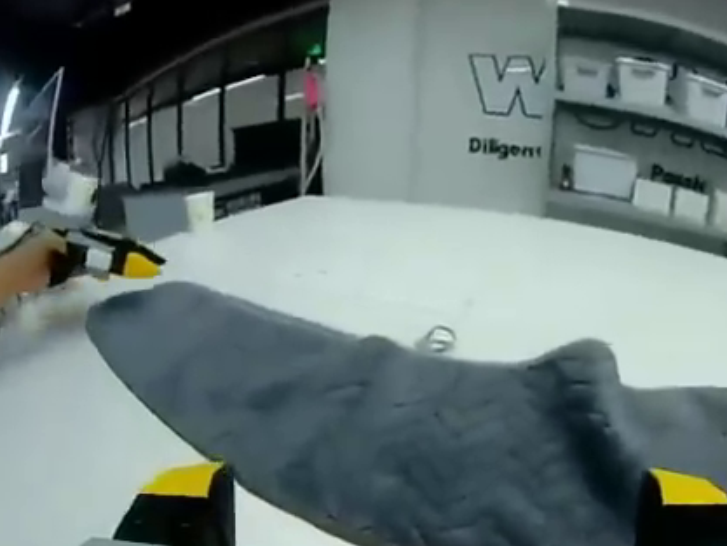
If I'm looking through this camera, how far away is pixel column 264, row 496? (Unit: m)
0.169 m
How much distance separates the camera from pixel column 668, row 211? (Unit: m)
1.551 m
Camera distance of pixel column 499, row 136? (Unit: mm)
2331 mm
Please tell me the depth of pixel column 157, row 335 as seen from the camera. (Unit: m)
0.328 m
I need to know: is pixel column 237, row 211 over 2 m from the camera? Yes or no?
Yes
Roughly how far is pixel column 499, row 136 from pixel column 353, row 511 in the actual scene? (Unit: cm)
260.0 cm
